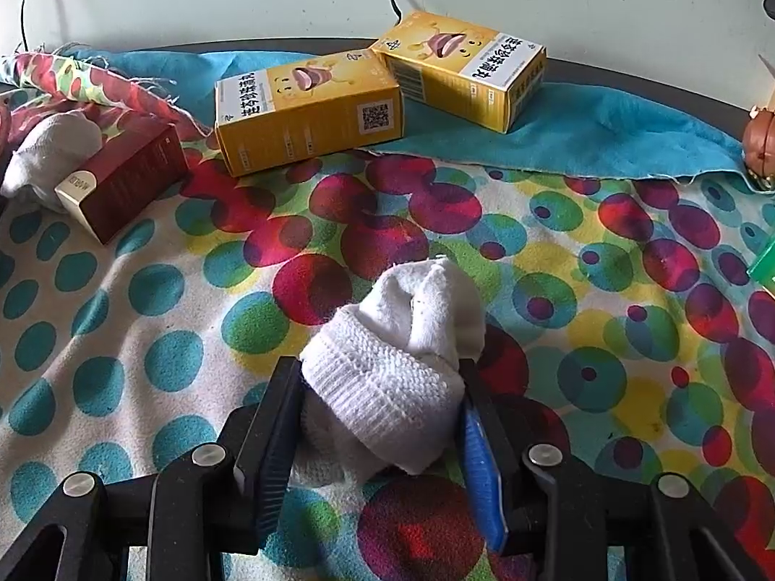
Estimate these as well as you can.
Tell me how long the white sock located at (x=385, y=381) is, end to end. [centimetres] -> 6.0 centimetres
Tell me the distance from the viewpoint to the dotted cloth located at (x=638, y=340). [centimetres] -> 13.7 centimetres
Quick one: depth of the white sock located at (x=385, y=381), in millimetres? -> 99 millimetres
